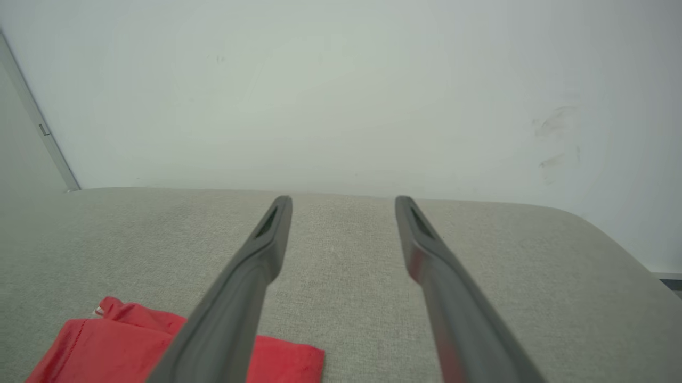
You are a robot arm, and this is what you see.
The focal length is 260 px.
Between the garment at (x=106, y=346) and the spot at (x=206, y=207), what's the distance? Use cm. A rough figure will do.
roughly 28 cm
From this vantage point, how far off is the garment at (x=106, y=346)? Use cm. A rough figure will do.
roughly 20 cm
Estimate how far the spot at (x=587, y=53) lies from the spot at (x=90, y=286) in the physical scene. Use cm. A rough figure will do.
roughly 88 cm
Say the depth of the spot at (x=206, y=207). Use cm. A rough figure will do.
roughly 46 cm
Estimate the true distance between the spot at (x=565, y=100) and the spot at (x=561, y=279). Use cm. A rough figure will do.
roughly 41 cm
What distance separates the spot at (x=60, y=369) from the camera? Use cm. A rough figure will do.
roughly 19 cm
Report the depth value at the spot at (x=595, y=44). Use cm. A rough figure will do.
roughly 47 cm
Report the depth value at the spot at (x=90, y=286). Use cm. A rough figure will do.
roughly 30 cm
